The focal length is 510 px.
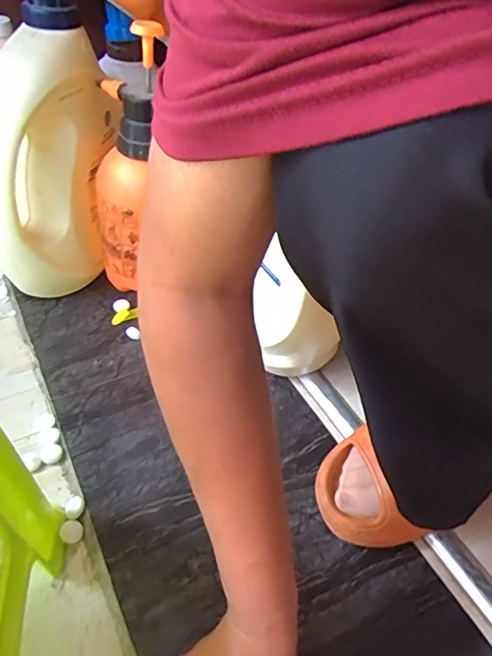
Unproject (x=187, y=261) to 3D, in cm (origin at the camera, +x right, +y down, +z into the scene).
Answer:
(-2.6, -3.0, 23.2)

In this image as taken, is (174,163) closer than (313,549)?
Yes

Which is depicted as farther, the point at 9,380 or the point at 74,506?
the point at 9,380

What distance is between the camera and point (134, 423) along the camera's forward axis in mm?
554

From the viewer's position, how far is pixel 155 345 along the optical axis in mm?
267

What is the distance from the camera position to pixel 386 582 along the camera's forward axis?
0.46m

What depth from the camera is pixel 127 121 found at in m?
0.56

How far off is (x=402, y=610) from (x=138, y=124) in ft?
1.76

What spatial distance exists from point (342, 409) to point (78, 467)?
0.28 metres

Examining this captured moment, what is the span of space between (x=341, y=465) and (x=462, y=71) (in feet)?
1.42

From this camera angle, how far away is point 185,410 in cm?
27.8

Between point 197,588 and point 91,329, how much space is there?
1.111 ft

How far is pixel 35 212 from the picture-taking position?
0.61 m

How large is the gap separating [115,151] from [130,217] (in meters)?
0.08

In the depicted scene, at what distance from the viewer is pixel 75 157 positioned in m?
0.60

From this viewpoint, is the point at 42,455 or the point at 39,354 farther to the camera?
the point at 39,354

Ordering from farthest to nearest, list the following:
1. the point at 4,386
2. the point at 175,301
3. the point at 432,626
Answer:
the point at 4,386 > the point at 432,626 > the point at 175,301

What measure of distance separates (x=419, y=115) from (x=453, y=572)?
457mm

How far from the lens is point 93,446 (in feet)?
1.74

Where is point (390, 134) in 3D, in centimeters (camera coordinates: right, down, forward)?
(3.8, -5.1, 13.2)

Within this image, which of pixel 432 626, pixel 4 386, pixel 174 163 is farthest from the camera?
pixel 4 386

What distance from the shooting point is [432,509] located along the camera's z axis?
39.2cm

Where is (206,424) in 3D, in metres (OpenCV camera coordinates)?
(-0.021, 0.052, 0.280)
